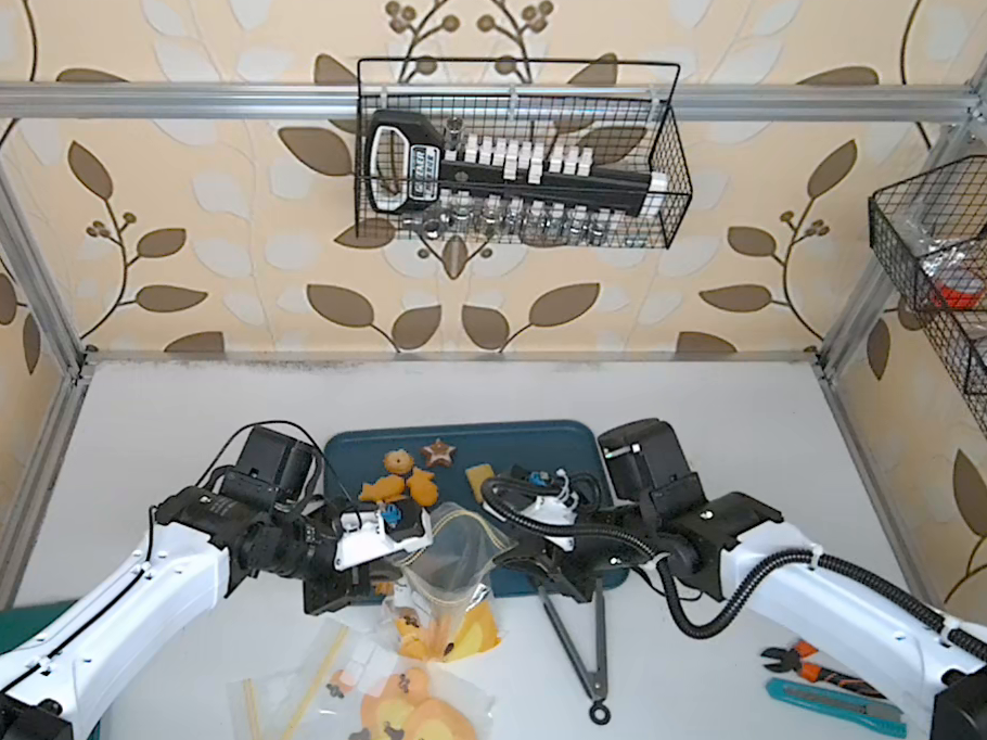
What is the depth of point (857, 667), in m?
0.52
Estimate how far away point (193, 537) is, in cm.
58.5
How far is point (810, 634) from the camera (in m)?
0.55
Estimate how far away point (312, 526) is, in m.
0.72
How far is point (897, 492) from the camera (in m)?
1.12
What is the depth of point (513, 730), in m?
0.87
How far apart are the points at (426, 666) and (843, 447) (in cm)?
67.7
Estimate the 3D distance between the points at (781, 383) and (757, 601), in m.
0.74
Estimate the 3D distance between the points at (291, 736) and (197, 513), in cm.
37.2
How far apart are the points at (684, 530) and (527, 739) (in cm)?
34.5
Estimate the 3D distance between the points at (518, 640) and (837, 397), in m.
0.69
